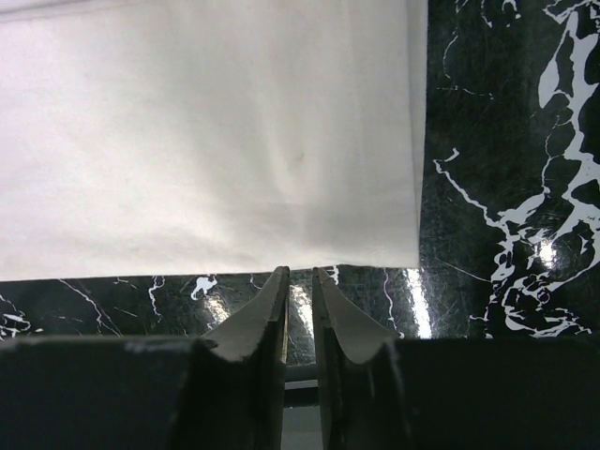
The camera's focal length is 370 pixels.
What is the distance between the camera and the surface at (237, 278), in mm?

About 200 mm

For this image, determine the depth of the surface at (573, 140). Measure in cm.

About 14.1 cm

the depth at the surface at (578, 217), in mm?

About 159 mm

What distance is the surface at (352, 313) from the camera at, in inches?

About 3.8 in

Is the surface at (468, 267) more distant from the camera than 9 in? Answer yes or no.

No

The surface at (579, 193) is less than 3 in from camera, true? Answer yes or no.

No

